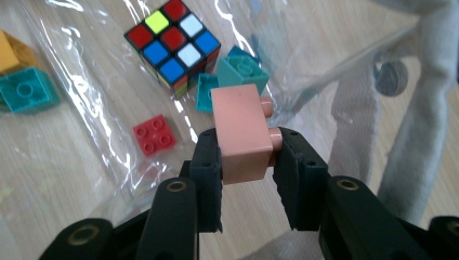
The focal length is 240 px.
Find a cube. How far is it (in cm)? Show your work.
Location: (175, 46)
Edges: (148, 69), (201, 23)
Span in the image = sqrt((201 - 148)^2 + (69 - 23)^2) = 70 px
Actual span: about 5.7 cm
Depth = focal length * actual span / span in the image = 240 * 5.7 / 70 = 19.5 cm
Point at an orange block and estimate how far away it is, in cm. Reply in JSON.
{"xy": [249, 142], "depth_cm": 8.6}
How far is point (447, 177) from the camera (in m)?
0.290
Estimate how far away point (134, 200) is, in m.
0.230
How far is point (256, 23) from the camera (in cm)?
26.2
